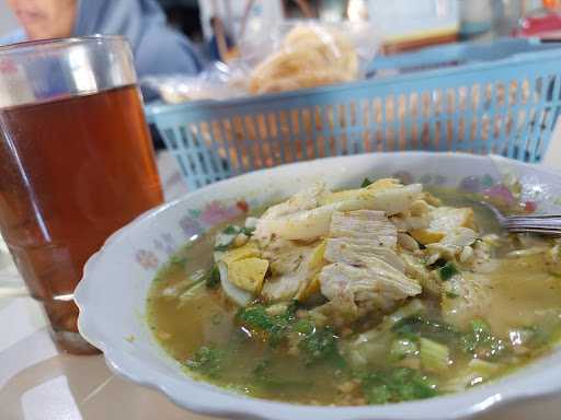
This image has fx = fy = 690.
- the clear plastic bag near column 279, row 61 camera range (inches): 24.3
